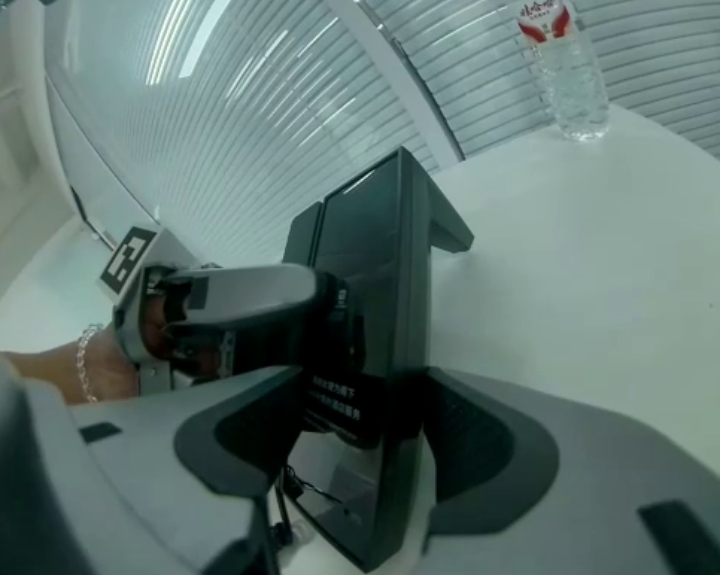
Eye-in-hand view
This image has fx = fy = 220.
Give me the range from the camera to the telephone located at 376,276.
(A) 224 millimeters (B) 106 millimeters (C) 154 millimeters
B
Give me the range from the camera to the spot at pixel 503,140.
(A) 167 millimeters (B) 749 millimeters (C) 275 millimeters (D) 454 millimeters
C
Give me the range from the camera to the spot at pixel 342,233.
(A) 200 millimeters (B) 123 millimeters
B
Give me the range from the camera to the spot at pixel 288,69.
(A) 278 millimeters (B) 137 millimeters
A
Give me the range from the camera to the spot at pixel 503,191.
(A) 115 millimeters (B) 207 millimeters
B
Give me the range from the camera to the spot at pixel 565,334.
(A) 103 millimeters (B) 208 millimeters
A
